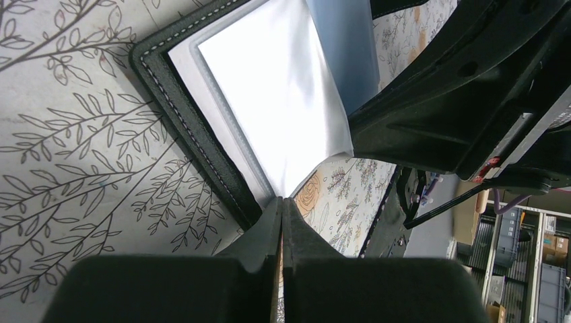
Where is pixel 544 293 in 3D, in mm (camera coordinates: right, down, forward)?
(2753, 1375, 3069)

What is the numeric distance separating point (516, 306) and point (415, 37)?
4064 millimetres

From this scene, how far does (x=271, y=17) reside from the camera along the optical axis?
12.6 cm

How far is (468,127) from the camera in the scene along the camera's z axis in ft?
0.536

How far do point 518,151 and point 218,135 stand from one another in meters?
0.162

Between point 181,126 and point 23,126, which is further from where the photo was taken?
point 181,126

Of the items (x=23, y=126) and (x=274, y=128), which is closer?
(x=23, y=126)

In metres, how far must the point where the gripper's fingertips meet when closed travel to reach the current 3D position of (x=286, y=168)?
0.017

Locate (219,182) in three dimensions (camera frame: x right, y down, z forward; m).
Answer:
(-0.028, 0.008, 0.121)

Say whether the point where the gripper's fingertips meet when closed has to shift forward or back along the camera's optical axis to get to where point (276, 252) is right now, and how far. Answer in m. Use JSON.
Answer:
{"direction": "back", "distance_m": 0.065}

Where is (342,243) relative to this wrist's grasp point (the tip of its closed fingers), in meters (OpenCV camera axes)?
(0.046, 0.045, 0.081)

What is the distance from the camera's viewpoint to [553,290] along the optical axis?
3.054m

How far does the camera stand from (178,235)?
112 mm

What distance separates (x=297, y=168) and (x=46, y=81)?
0.357 ft

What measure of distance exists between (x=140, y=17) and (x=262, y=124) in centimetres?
6.1

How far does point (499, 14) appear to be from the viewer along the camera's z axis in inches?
5.33

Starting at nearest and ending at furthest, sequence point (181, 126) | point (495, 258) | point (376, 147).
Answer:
point (181, 126) → point (376, 147) → point (495, 258)

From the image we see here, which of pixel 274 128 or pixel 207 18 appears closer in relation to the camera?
pixel 207 18

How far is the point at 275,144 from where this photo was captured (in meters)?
0.140

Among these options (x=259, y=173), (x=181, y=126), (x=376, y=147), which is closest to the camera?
(x=181, y=126)

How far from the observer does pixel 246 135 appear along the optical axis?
4.95 inches

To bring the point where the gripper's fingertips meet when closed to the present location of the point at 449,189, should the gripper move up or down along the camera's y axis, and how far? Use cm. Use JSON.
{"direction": "down", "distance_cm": 3.3}

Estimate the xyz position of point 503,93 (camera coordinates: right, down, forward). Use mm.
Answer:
(109, -36, 144)

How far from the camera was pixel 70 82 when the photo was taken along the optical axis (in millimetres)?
78

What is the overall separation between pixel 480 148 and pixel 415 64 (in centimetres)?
6.0

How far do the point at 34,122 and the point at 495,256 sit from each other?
447.8cm

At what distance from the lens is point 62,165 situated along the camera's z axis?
7.9cm
